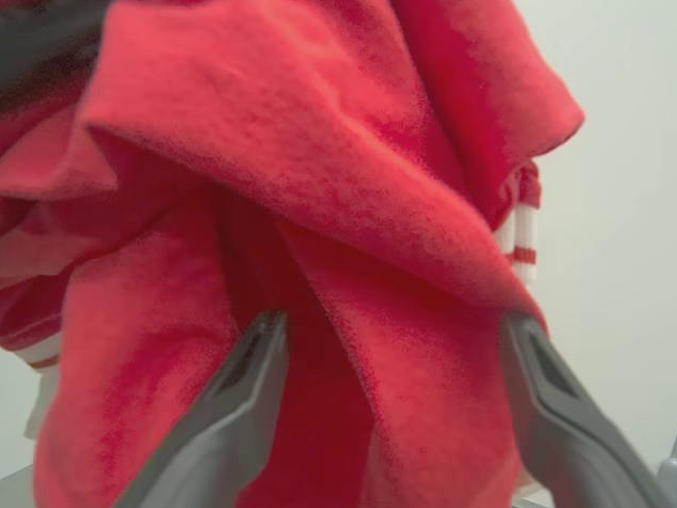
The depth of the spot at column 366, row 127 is 4.1 inches.
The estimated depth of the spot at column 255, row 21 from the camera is 3.8 inches.
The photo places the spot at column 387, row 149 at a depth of 3.9 inches.
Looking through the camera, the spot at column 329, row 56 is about 4.1 inches away.
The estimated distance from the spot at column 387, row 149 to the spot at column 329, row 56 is 0.9 inches.
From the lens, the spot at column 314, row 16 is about 4.2 inches away.
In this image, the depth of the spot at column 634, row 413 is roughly 30.0 inches.
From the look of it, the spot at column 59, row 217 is 4.5 inches from the camera.
